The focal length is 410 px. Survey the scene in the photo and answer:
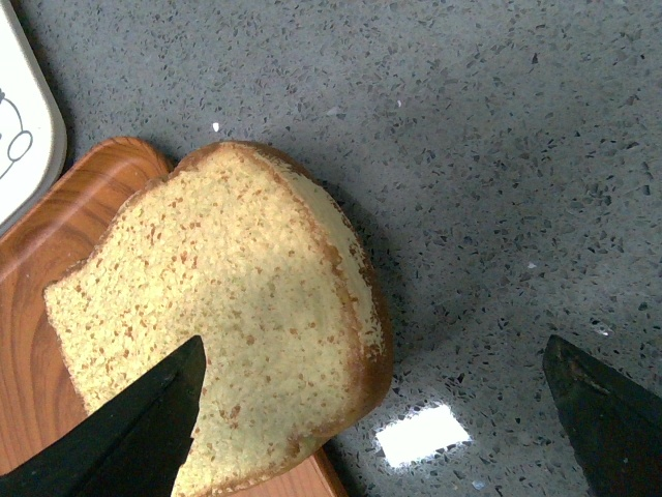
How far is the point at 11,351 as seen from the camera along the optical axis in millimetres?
215

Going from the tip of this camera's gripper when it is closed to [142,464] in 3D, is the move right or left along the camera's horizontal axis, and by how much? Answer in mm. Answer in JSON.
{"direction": "left", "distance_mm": 42}

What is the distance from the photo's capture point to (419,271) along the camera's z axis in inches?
5.69

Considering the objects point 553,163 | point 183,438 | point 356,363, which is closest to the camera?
point 183,438

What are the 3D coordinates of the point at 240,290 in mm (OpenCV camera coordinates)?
(-28, 11, 126)

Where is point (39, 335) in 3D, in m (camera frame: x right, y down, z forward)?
(-0.149, 0.042, 0.208)

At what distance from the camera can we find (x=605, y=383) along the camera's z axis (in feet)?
0.265

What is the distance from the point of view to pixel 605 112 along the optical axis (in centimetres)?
12.7

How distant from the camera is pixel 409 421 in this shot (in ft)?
0.466

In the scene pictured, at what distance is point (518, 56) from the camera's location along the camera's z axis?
0.451 ft

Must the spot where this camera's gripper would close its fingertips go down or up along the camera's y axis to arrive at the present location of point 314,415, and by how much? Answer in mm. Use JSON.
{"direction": "down", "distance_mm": 23}

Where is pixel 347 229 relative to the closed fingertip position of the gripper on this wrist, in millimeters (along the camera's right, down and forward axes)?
(-3, -29, 20)

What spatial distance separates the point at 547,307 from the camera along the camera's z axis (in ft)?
0.424

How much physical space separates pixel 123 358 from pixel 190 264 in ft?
0.172

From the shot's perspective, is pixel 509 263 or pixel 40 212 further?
pixel 40 212

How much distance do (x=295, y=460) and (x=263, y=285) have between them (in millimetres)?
52

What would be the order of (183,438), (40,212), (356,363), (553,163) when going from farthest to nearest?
1. (40,212)
2. (553,163)
3. (356,363)
4. (183,438)

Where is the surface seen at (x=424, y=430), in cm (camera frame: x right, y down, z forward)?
(3.2, 6.0, 14.0)

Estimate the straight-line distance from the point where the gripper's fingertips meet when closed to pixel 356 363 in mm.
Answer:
11

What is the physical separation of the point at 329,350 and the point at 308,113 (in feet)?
0.321

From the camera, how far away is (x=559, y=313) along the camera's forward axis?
0.420ft

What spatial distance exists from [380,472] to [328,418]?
4.8cm

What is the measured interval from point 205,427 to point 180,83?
14.9 cm

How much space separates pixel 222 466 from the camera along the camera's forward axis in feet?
0.433

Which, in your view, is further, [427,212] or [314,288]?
[427,212]

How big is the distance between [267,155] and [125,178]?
0.105 m

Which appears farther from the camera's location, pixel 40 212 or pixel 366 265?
pixel 40 212
